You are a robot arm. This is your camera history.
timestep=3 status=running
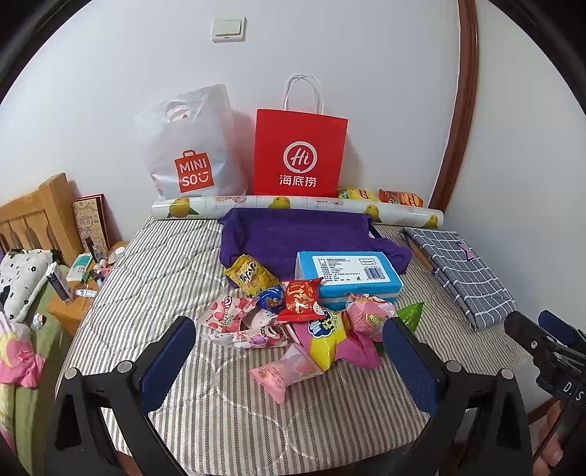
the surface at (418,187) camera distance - 72.7 centimetres
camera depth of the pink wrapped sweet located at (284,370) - 22.7 centimetres
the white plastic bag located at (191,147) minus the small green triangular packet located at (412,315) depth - 17.8 centimetres
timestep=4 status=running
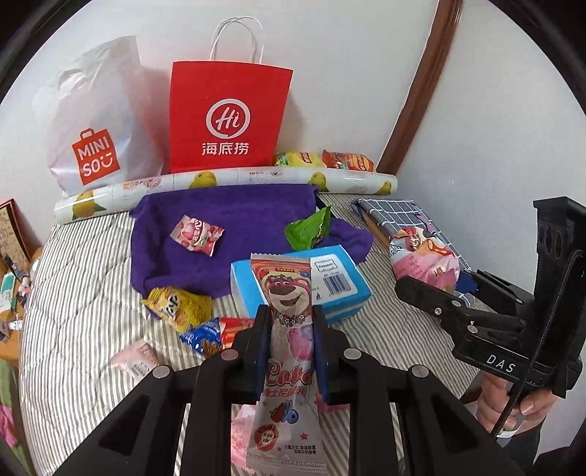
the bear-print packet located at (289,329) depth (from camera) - 10.2 centimetres
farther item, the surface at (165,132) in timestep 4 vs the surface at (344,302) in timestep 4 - The surface at (165,132) in timestep 4
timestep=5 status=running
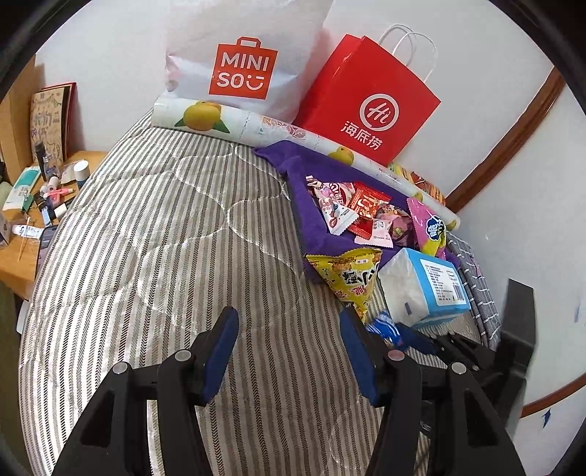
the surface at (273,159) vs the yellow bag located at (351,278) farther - The surface at (273,159)
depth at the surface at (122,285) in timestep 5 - 13.7 centimetres
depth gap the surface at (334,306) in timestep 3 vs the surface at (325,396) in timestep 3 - 9.5 centimetres
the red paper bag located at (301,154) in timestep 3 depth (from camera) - 51.8 centimetres
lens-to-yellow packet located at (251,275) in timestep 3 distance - 32.0 centimetres
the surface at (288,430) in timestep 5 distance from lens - 12.8 centimetres
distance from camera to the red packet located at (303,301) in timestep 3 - 25.8 centimetres
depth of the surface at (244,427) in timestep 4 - 16.3 centimetres
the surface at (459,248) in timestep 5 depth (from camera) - 49.5 centimetres
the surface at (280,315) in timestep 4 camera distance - 10.7 centimetres
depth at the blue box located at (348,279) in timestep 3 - 31.2 centimetres
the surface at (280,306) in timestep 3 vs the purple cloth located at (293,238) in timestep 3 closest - The surface at (280,306) in timestep 3
